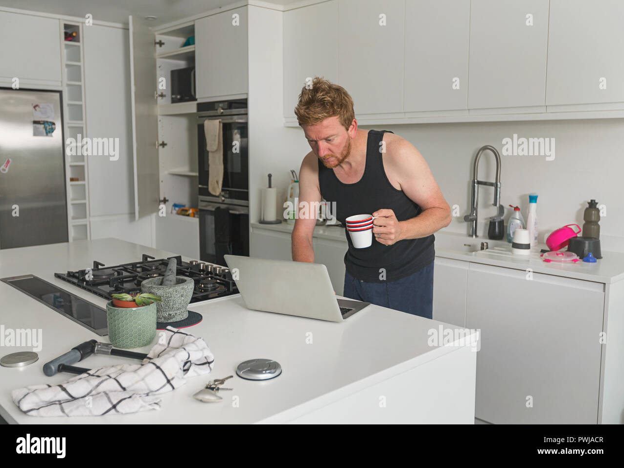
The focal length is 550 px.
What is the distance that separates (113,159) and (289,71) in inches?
73.4

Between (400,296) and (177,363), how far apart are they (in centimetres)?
110

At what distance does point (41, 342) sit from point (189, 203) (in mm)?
3665

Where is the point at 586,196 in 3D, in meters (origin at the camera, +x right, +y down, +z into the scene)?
(1.38, -0.19, 2.79)

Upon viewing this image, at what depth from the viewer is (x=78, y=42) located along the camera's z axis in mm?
4391

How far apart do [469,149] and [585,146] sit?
25.3 inches

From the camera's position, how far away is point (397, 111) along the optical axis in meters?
3.20

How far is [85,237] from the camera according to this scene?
4641mm

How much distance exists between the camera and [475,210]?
3148 millimetres

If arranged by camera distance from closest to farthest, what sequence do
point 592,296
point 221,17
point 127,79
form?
point 592,296 → point 221,17 → point 127,79

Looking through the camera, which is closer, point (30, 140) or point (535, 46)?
point (535, 46)

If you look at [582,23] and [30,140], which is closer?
[582,23]

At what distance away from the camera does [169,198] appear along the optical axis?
4.74 meters

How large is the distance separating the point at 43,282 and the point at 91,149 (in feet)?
9.31

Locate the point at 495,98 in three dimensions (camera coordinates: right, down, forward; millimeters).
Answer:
(912, -676, 2756)

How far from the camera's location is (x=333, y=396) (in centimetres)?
107

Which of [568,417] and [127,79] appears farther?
[127,79]

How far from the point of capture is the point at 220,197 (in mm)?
4052

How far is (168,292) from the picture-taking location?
1.48 m

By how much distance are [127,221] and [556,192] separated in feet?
11.6

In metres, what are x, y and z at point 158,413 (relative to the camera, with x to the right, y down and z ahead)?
(-0.28, 0.32, 1.00)

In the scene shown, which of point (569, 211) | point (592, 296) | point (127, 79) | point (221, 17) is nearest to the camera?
point (592, 296)

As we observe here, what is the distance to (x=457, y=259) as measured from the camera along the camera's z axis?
2.68 meters
